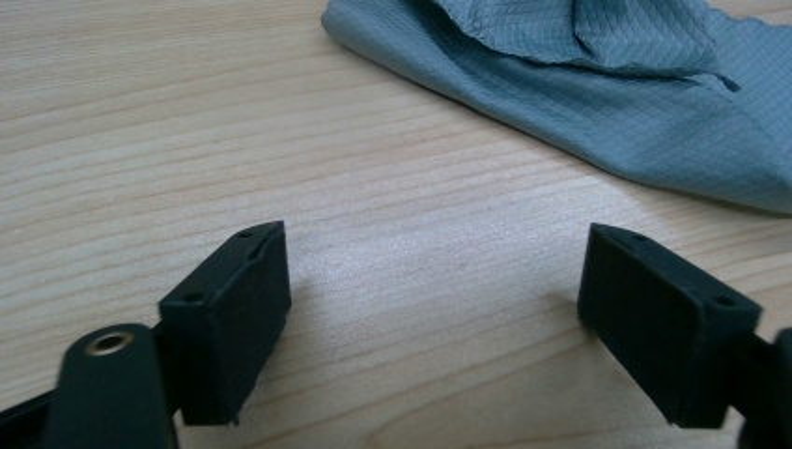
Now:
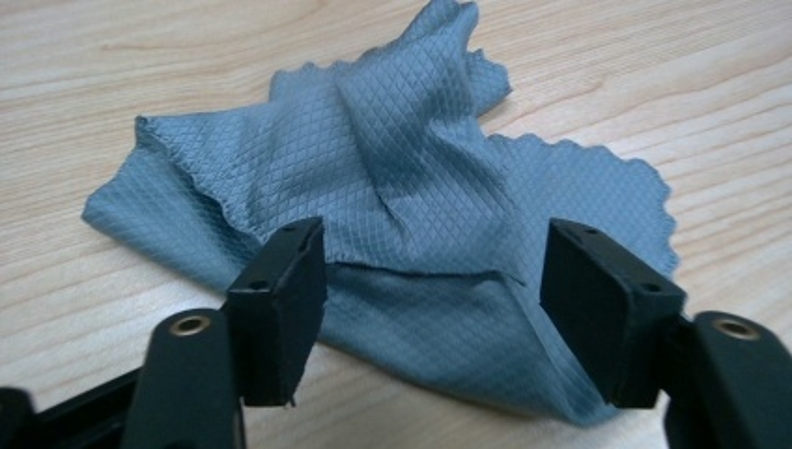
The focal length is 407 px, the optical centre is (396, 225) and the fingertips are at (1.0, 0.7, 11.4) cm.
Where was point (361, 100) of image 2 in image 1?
out of view
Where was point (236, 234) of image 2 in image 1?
[461, 38]
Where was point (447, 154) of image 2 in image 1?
out of view
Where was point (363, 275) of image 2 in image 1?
[575, 79]
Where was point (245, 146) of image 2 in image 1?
out of view
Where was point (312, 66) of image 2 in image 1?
out of view
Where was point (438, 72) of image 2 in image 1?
out of view
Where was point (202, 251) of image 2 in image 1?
[422, 54]
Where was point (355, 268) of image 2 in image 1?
[568, 71]
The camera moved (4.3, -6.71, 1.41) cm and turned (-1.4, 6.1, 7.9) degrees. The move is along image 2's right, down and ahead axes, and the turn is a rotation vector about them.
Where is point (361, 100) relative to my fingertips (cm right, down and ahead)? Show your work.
Match in image 1: out of view, so can't triangulate
Depth ≈ 12.5 cm
Right of the camera = (x - centre x) * depth / focal length = (361 - 396) * 12.5 / 407 = -1.1 cm
Down from the camera = (y - centre y) * depth / focal length = (100 - 225) * 12.5 / 407 = -3.8 cm
From the fingertips = (right, down, depth) - fingertips = (-1.1, -3.8, 12.5) - (1.0, 0.7, 11.4) = (-2.1, -4.5, 1.1) cm
If I closed now, would that point be between the fingertips? no
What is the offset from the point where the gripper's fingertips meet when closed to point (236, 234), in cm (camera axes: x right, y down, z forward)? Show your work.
Match in image 1: (461, 38)
Lens distortion: small
With the camera's turn undone = (461, 38) rotated by (1.4, -6.1, -7.9) degrees = (391, 23)
Disparity in y = 23 - 234 = -211 px
Pixels from centre = 23 - 225 = -202 px
Depth = (focal length * move down - pixels from centre * move ahead) / disparity = (407 * (-6.71) - (-202) * 1.41) / (-211) = (-2730.97 - (-284.82)) / (-211) = -2446.15 / (-211) = 11.6 cm
Right of the camera = (x - centre x) * depth / focal length = (236 - 396) * 11.6 / 407 = -4.6 cm
Down from the camera = (y - centre y) * depth / focal length = (234 - 225) * 11.6 / 407 = 0.3 cm
From the fingertips = (right, down, depth) - fingertips = (-4.6, 0.3, 11.6) - (1.0, 0.7, 11.4) = (-5.6, -0.4, 0.2) cm
If I closed now, would that point be between the fingertips? no
